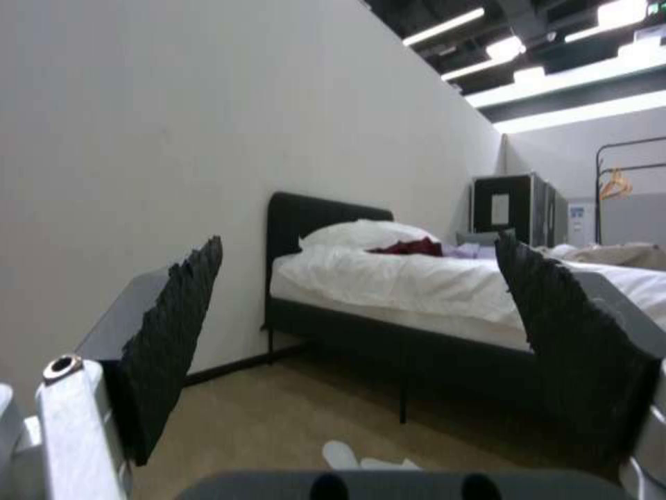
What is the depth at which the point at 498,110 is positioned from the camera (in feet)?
22.986

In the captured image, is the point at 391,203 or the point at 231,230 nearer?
the point at 231,230

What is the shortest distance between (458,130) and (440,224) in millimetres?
983

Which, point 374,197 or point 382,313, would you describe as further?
point 374,197

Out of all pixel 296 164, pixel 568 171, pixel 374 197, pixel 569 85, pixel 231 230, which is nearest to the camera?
pixel 231 230

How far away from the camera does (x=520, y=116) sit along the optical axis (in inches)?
264.95

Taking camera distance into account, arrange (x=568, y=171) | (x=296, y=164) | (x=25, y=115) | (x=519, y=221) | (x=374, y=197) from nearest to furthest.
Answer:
(x=25, y=115)
(x=296, y=164)
(x=374, y=197)
(x=519, y=221)
(x=568, y=171)

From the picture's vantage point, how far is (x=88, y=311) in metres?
1.399

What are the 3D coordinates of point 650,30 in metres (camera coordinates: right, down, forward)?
(5.067, -2.640, 5.437)

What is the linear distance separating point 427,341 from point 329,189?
1321mm

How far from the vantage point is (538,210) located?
13.818 ft

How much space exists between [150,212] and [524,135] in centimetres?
548.4

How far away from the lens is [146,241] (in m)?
1.560

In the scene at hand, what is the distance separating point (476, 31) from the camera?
18.958 feet

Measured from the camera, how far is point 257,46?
6.465 ft

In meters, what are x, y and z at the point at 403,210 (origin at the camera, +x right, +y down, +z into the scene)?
(0.667, -0.288, 3.260)

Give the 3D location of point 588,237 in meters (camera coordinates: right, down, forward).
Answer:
(2.934, -0.116, 3.876)

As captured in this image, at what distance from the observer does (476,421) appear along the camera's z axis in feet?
4.799

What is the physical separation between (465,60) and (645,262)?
6.094 metres

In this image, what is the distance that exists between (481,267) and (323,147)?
4.723ft

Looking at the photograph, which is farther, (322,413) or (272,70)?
(272,70)

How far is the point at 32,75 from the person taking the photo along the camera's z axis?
4.110 feet

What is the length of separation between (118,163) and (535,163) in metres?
5.525
